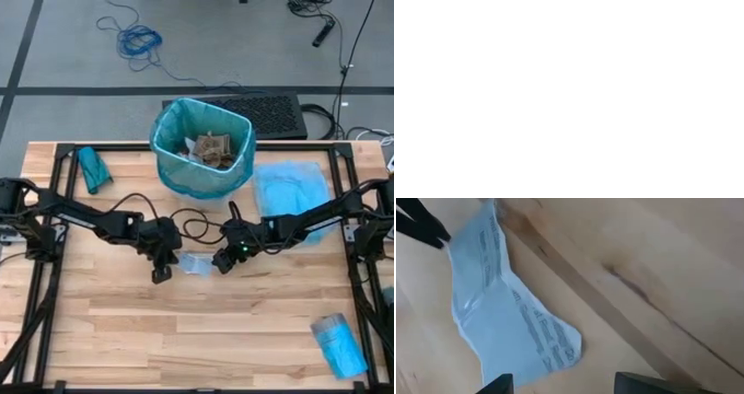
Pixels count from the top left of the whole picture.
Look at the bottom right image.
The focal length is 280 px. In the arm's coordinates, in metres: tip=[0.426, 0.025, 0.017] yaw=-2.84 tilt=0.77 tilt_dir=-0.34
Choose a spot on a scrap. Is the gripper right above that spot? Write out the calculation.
Scrap: pixel (511, 317)
Where the gripper would land: (588, 379)
Offset right in the picture ~ -0.045 m
Offset up in the picture ~ 0.031 m
Picture right, in the arm's axes = (cos(yaw), sin(yaw)) = (cos(-2.84), sin(-2.84)) = (-0.955, -0.297)
Picture up, in the arm's axes = (-sin(yaw), cos(yaw)) = (0.297, -0.955)
Move = offset right * picture right + offset up * picture up = -0.045 * (-0.955, -0.297) + 0.031 * (0.297, -0.955) = (0.052, -0.016) m
New position = tip + move = (0.426, 0.025) + (0.052, -0.016) = (0.478, 0.009) m
Length of the move = sqrt(0.052**2 + (-0.016)**2) = 0.054 m
Lined up (within 0.02 m)? 0.054 >= 0.02, so no
